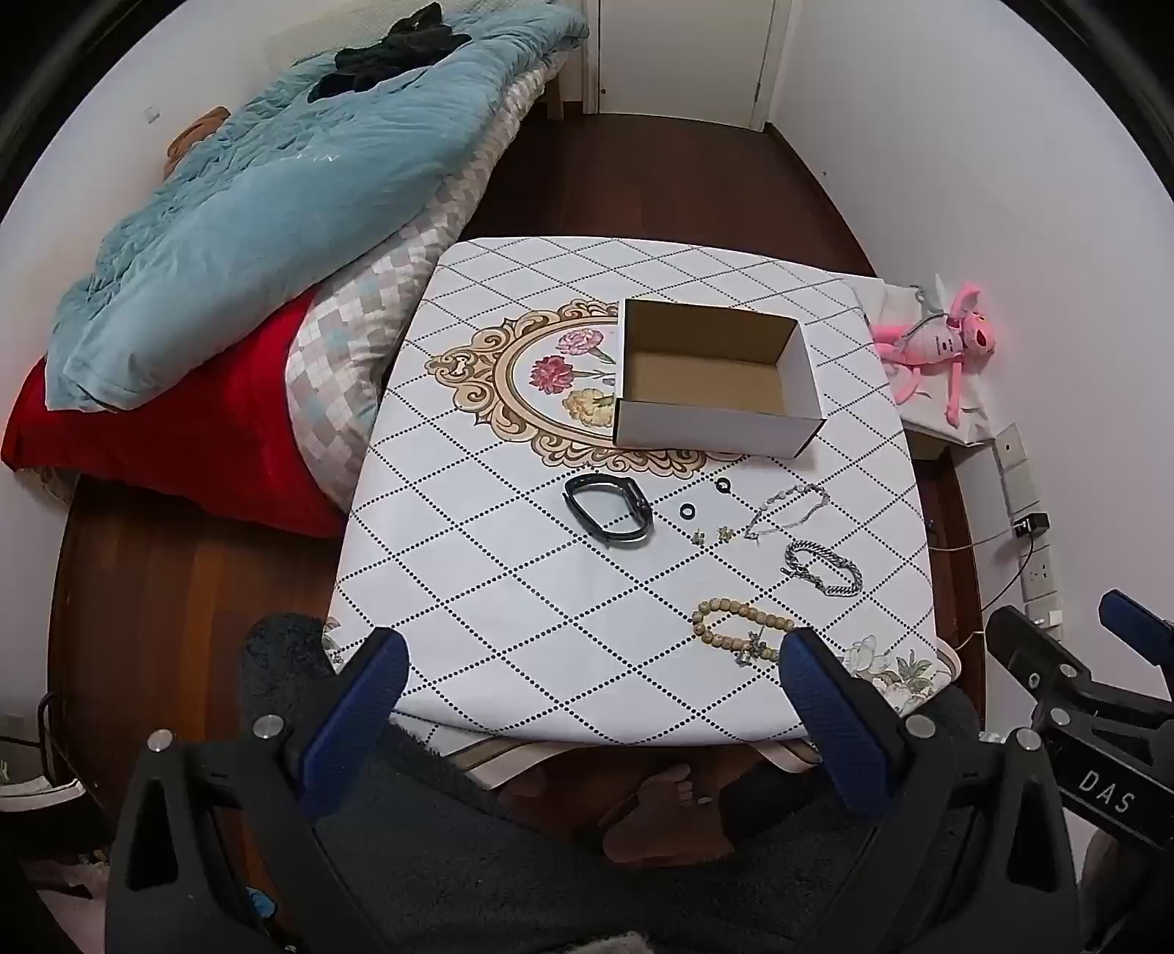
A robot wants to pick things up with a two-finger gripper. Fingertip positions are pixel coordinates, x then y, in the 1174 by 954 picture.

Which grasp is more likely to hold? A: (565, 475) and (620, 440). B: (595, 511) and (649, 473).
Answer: B

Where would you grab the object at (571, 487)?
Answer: [[587, 536], [646, 488]]

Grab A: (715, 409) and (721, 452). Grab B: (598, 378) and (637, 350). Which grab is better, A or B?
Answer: A

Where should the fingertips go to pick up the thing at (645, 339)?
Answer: [[591, 361], [646, 365]]

